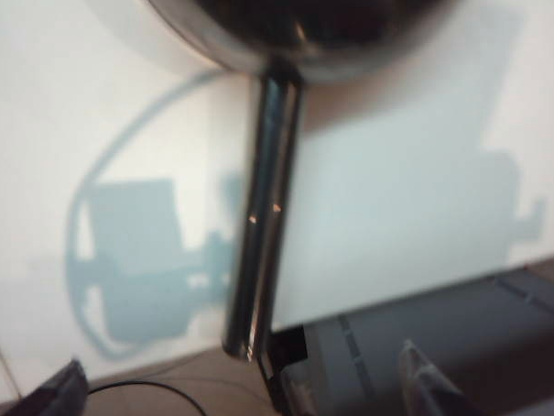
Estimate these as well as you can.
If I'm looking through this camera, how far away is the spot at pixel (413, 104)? Depth: 15.7 centimeters.
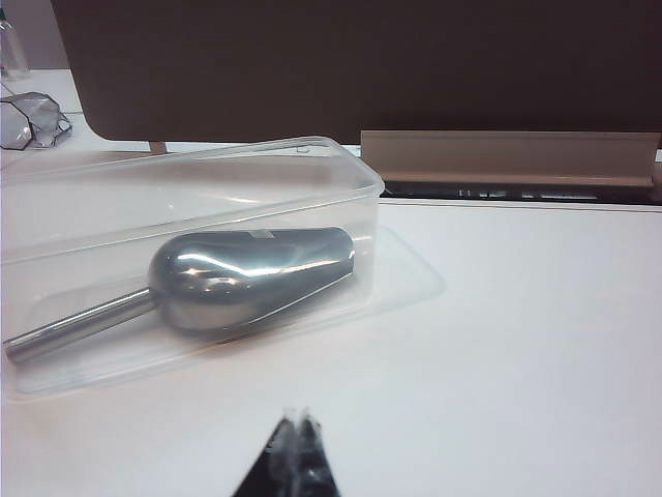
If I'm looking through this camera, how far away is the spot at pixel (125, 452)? Depth: 27.0 centimeters.
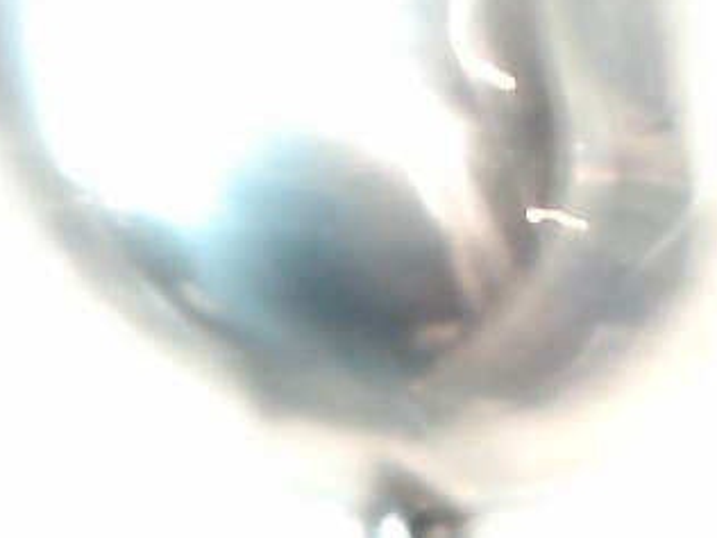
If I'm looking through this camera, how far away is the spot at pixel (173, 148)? Depth: 19.4 centimeters.
